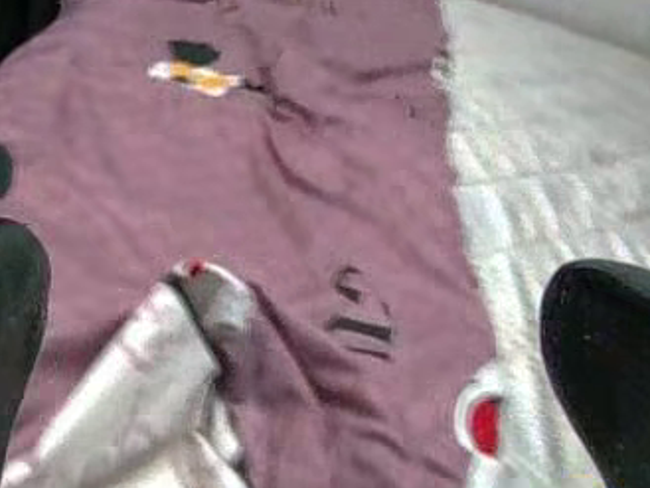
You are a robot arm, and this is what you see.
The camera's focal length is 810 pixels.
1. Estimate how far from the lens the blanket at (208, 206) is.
0.59 meters.
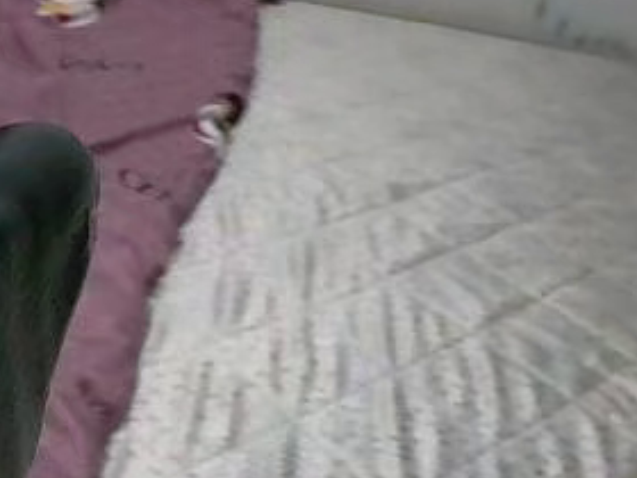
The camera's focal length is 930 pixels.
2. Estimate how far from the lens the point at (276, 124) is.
1.06 meters.
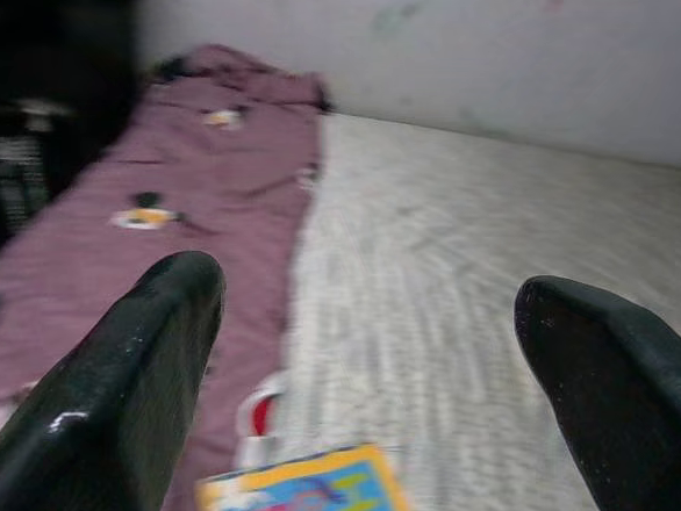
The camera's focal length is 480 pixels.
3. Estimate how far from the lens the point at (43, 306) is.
0.59 meters.
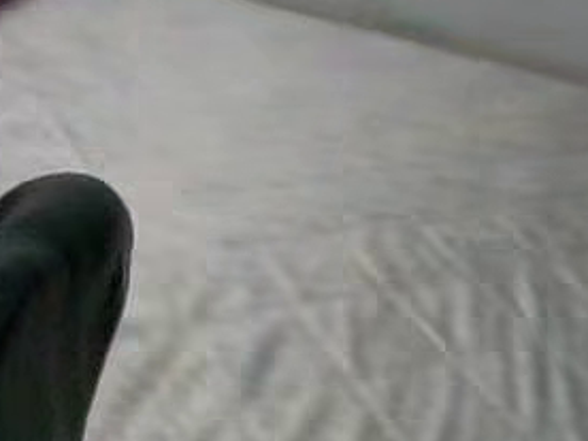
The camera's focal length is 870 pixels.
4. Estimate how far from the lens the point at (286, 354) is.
0.70 meters.
